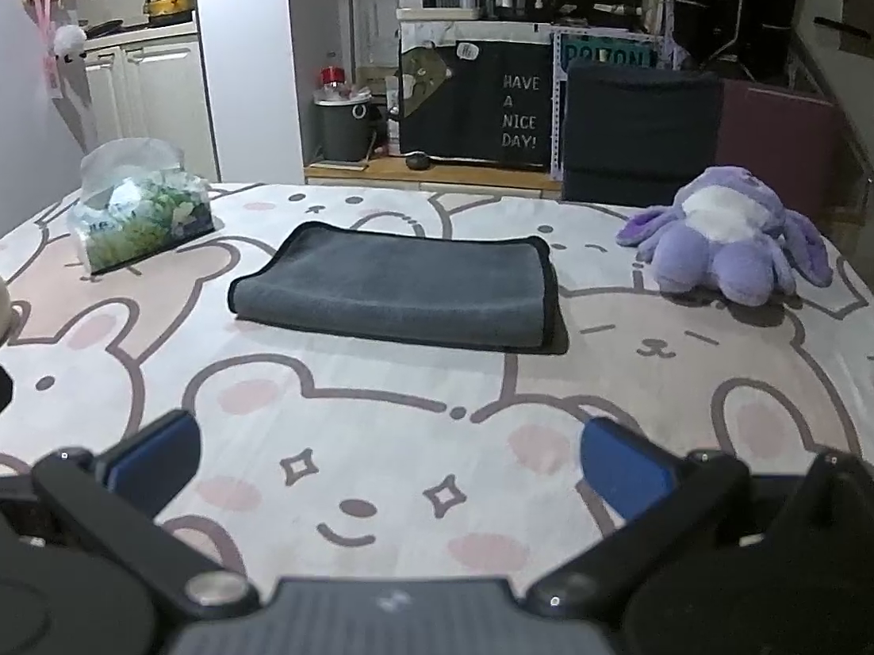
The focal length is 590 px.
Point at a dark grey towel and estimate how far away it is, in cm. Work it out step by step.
Location: (328, 279)
Edge pixels: (249, 275), (556, 296)
Apparent size = √((556 − 249)² + (296 − 275)²) = 308 px
Actual size ≈ 31.0 cm
Distance = focal length × actual size / apparent size = 590 × 31.0 / 308 = 59.4 cm
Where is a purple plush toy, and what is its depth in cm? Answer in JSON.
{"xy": [720, 236], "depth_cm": 53.2}
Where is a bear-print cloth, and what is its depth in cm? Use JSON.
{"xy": [346, 455], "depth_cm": 40.5}
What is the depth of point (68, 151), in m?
1.262
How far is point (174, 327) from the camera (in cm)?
55.5
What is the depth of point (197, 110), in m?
2.509
